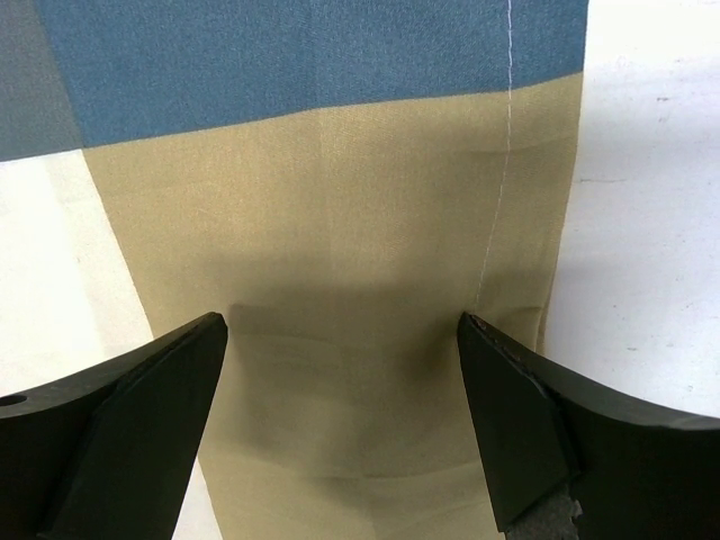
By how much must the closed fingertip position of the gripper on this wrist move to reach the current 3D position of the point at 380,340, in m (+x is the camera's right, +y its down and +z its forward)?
(0.013, 0.005, 0.003)

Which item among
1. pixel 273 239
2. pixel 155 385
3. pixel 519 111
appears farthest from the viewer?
pixel 273 239

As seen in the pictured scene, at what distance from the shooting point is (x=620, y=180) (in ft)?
0.417

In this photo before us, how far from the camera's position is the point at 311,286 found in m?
0.150

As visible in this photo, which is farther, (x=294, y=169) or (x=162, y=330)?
(x=162, y=330)

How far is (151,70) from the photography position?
13.3 cm

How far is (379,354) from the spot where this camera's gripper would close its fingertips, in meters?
0.018

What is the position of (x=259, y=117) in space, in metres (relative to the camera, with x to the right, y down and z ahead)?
(-0.031, -0.048, 0.133)

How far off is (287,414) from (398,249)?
0.079m

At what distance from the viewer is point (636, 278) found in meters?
0.136

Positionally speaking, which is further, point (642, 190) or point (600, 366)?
point (600, 366)

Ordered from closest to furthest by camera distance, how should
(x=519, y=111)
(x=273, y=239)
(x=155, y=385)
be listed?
(x=155, y=385) < (x=519, y=111) < (x=273, y=239)

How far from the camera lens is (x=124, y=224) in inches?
5.94

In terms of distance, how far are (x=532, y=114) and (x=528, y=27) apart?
2.2cm

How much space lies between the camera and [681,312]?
138 mm

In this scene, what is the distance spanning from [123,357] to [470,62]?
11.8cm

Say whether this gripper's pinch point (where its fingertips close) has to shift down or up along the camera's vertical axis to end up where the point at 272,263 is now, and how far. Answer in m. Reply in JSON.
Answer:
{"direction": "up", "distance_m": 0.021}

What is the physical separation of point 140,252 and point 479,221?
0.380 feet

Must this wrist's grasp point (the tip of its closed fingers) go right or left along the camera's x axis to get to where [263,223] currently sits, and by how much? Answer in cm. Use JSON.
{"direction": "left", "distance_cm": 2.5}

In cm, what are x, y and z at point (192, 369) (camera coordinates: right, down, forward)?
(-4.7, 2.6, 12.2)

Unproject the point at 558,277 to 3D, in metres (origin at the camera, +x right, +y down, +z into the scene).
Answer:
(0.063, 0.000, 0.139)

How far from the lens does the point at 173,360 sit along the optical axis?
0.110 m

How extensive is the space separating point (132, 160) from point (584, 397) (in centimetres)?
14.5

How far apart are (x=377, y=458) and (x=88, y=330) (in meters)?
0.120

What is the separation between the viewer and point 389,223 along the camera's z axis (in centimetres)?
13.9

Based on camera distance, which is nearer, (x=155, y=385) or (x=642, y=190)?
(x=155, y=385)

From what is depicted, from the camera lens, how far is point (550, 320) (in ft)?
0.472
